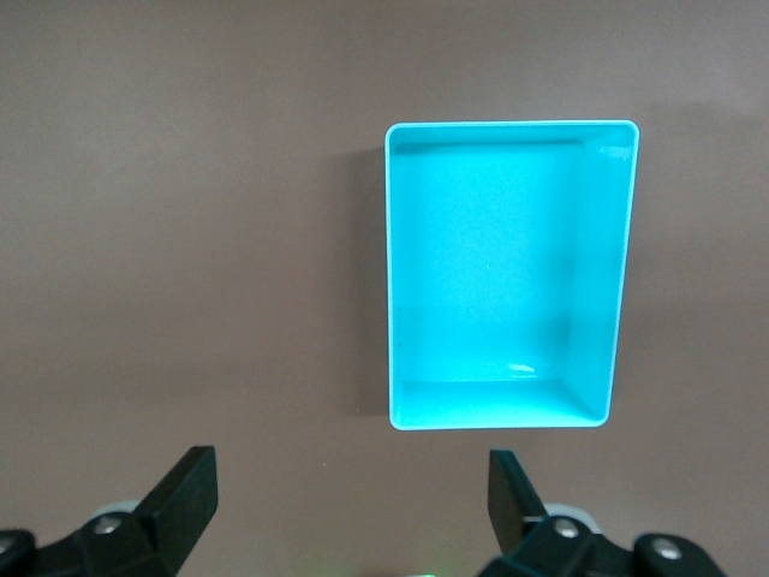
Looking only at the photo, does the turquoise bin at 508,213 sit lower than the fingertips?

No.

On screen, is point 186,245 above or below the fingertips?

Above.

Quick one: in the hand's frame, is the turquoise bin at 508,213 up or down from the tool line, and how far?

10.5 cm up.

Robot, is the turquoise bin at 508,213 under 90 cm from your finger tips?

Yes.

